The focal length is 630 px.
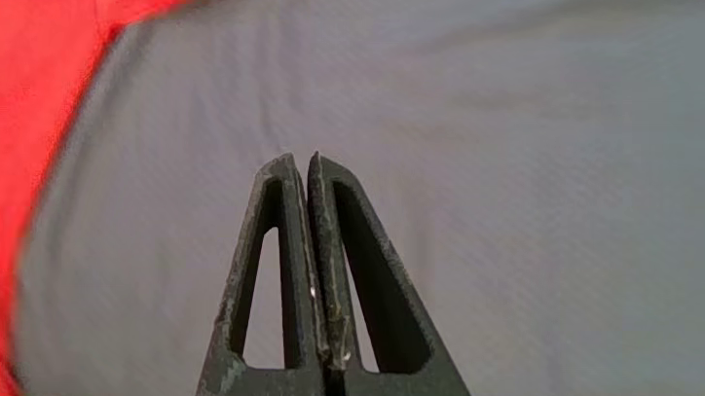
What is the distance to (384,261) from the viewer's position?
10.3 cm

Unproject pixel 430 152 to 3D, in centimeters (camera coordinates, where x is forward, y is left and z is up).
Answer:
(41.9, -4.9, 3.0)

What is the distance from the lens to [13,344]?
0.414 meters

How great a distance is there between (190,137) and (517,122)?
0.217m

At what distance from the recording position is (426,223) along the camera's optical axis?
0.408 meters

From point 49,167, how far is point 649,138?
39.9 centimetres

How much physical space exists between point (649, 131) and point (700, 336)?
12.4 centimetres

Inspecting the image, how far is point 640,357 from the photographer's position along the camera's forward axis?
1.263ft

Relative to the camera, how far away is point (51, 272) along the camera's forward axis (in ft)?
1.360

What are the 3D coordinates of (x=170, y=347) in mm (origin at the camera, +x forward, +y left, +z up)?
(401, 119, -99)

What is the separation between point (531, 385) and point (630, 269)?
0.091 meters

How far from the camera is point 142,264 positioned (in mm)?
411

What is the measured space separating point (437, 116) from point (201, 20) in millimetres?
184

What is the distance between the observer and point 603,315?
392 mm

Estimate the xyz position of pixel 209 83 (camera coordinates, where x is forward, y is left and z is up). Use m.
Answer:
(0.437, 0.102, 0.082)

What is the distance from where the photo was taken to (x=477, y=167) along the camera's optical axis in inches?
16.40

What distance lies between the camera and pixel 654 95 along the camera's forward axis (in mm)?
427

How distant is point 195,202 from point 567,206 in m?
0.236
